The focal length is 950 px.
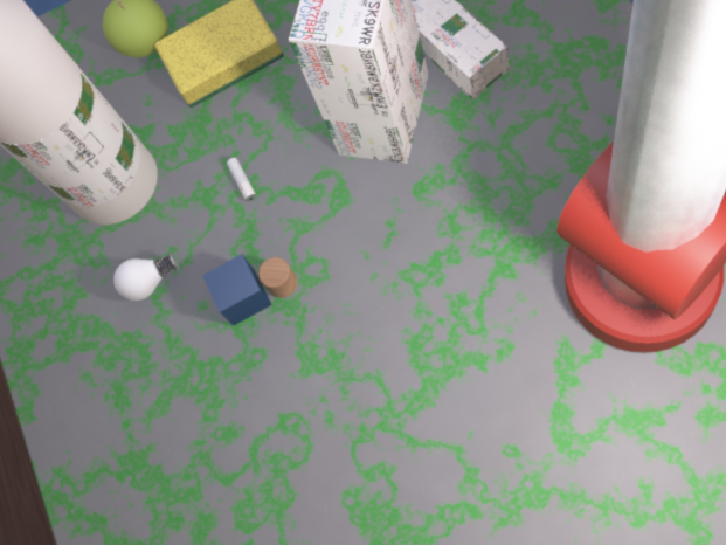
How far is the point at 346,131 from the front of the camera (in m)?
0.817

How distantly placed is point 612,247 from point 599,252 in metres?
0.014

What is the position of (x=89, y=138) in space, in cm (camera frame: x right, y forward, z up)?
(-22.1, 77.4, 10.8)

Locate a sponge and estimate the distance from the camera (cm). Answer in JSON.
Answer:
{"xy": [219, 50], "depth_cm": 89.5}

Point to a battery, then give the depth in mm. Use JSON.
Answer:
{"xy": [241, 179], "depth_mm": 863}

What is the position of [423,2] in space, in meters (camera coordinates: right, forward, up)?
(0.055, 0.862, 0.246)

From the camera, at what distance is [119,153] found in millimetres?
819

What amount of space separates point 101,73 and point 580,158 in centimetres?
47.7

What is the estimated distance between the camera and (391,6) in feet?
2.347

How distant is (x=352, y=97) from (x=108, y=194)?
0.788ft

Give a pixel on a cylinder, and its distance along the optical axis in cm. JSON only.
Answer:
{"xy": [277, 277], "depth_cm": 80.1}

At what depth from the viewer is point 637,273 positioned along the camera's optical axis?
2.081 ft

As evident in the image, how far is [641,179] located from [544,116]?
312 mm

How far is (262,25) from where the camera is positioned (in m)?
0.897

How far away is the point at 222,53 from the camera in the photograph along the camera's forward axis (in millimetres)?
894

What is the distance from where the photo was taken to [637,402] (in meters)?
0.738

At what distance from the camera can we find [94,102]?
0.770m

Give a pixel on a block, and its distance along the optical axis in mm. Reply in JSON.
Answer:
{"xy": [236, 290], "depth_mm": 794}
